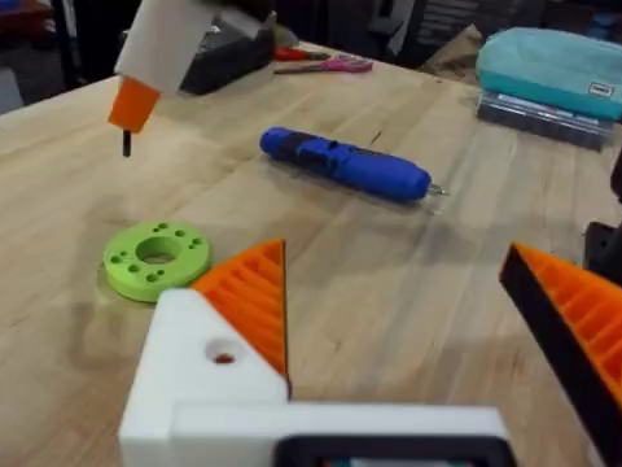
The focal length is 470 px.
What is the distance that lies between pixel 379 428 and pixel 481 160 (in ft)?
1.981

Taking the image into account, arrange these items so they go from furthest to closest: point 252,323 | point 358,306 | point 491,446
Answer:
1. point 358,306
2. point 252,323
3. point 491,446

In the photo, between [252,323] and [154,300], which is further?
[154,300]

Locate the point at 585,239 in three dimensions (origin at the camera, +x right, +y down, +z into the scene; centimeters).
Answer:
(29.8, 0.6, 53.2)

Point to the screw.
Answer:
(125, 140)

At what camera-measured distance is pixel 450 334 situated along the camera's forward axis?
0.392 meters

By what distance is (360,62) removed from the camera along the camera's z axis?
91.4 centimetres

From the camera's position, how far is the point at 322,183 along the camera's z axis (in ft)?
1.828

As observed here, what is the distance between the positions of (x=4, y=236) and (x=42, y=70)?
322.5 centimetres

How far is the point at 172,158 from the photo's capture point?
559 mm

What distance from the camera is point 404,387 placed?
1.131 feet

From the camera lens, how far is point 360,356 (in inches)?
14.24

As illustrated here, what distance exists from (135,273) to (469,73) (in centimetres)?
124.4

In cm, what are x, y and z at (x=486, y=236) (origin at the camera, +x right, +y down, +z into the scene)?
(18.6, 0.4, 51.3)

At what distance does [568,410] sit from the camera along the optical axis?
349 mm

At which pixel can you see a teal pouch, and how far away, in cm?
(560, 71), 73.7 cm

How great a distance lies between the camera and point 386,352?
36.8 centimetres

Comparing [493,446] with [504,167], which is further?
[504,167]

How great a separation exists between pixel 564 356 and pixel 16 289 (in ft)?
1.250
